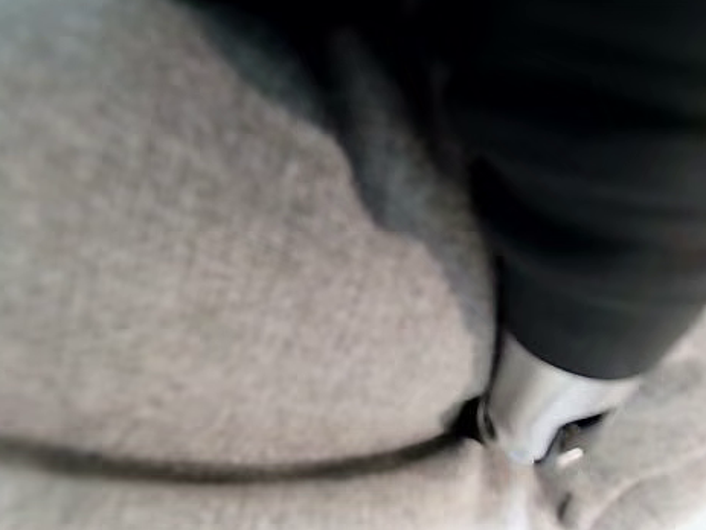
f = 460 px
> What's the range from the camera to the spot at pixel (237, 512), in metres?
0.071 m or so.
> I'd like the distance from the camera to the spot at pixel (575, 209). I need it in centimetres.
Its depth is about 5.9 cm.
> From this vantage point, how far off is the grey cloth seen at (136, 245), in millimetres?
66 mm, roughly.
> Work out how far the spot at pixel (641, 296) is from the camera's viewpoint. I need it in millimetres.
60 mm, roughly.
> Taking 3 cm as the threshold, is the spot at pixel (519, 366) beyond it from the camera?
yes
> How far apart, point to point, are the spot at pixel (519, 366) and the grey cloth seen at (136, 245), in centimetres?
I'd say 5.9 cm.
